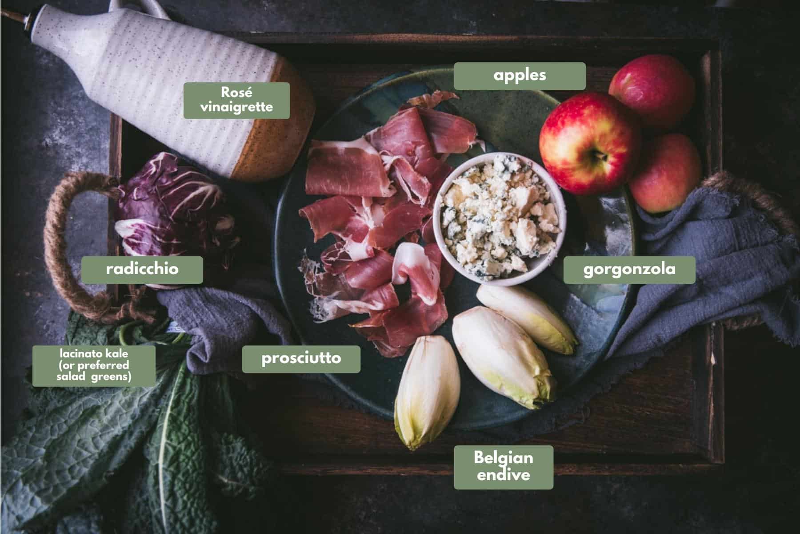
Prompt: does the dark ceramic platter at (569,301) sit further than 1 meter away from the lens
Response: No.

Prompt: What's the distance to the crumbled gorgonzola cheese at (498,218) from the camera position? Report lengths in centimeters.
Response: 55.4 centimeters.

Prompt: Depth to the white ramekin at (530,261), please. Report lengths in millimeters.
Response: 571 millimeters.

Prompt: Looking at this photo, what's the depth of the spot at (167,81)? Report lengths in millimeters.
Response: 538 millimeters.

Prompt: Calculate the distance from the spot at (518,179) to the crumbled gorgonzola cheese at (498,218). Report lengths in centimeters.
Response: 3.7 centimeters.

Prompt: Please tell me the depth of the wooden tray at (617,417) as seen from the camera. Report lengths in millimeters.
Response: 606 millimeters.

